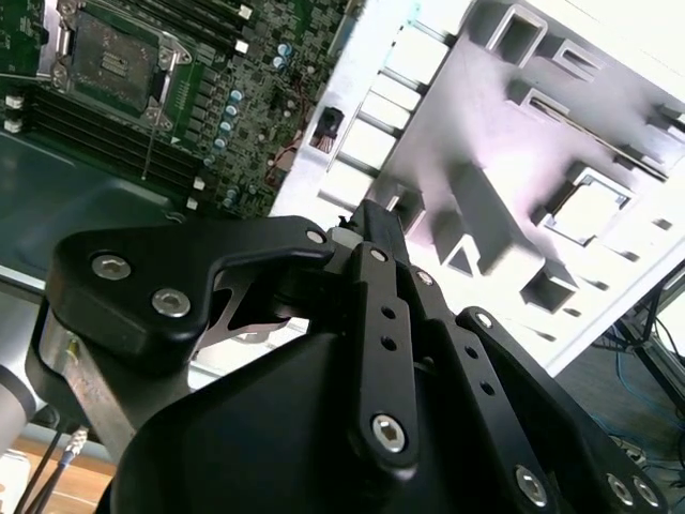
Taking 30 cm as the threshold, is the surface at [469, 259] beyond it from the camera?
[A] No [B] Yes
B
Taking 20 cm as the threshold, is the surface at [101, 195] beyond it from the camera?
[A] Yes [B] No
A
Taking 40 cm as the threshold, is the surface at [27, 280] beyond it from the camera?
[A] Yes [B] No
B
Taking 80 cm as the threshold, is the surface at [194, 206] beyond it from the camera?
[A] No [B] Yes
A
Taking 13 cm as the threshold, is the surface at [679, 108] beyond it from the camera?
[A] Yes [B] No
A
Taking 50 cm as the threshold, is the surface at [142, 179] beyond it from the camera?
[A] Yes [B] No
B
